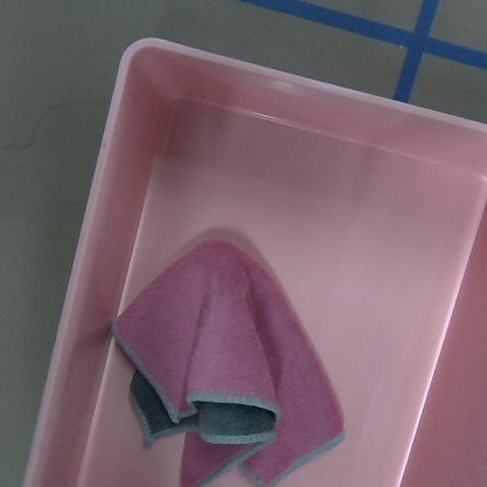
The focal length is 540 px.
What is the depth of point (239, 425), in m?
0.314
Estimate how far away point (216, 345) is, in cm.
31.1
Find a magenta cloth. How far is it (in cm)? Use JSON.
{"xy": [211, 334], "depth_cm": 31.5}
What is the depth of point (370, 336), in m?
0.368
